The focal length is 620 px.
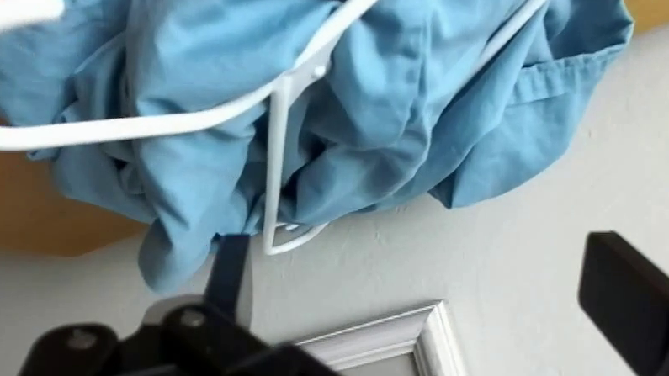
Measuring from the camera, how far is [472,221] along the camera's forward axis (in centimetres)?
44.3

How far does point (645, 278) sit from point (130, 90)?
0.157 meters

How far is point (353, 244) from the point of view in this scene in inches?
18.42

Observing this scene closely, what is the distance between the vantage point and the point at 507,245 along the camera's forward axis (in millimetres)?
432

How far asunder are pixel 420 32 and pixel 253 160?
10.3cm

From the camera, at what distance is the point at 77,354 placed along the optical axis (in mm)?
101

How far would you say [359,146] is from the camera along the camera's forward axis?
242 mm

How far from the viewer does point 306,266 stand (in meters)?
0.477

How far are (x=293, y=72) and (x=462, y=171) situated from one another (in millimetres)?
156

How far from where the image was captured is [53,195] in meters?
0.388

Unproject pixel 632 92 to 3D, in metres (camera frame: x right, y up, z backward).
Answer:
(0.200, 0.064, -0.424)

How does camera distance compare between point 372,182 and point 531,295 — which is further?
point 531,295

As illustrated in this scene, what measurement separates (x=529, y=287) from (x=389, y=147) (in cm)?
21.3

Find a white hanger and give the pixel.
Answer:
(74, 132)

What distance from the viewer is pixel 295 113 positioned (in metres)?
0.242

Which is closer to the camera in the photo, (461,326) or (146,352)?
(146,352)

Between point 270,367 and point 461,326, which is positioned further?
point 461,326

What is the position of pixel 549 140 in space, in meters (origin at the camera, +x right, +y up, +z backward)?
(0.113, 0.025, -0.329)
